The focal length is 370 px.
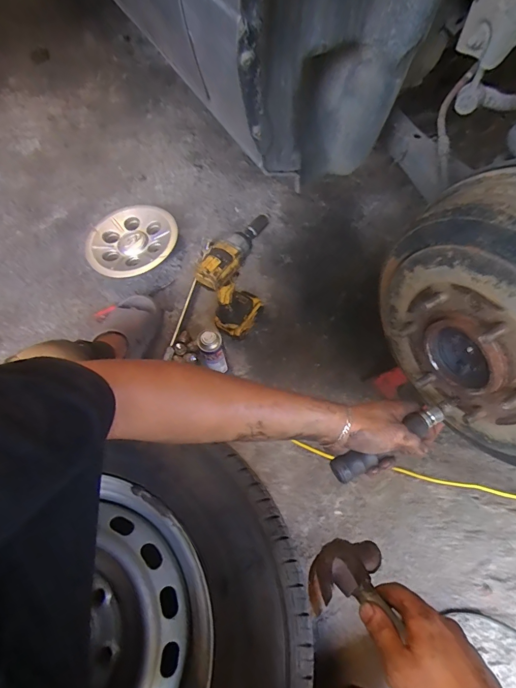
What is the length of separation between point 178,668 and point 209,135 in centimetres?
144.5

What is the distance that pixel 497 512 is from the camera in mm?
705

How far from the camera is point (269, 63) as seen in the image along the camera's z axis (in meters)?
0.49

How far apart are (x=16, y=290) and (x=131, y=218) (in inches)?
15.08

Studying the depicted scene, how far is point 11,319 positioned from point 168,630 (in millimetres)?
884

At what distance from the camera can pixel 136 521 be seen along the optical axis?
54.7 centimetres

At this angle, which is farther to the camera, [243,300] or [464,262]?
[243,300]

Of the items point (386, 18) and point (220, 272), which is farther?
point (220, 272)

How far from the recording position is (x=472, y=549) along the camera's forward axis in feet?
2.22

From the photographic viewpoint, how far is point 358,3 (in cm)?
46.6

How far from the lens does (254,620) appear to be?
0.46 m

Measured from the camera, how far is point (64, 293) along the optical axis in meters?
1.02

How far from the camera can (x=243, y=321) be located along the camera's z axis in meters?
0.84

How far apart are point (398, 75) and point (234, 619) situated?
810 millimetres

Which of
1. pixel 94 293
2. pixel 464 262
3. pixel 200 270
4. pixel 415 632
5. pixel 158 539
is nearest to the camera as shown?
pixel 415 632

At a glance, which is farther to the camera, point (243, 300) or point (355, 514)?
point (243, 300)

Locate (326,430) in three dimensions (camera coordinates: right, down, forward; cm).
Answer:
(7.3, 9.3, 39.3)

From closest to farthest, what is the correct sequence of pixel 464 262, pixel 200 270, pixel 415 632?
pixel 415 632, pixel 464 262, pixel 200 270

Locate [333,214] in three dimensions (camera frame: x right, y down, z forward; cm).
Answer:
(21.8, -37.5, 108.1)

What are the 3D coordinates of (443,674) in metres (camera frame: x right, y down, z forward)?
(0.134, 0.239, 0.264)

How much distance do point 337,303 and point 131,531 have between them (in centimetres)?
67.9

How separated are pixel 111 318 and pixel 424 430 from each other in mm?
766

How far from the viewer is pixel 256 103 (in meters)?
0.52
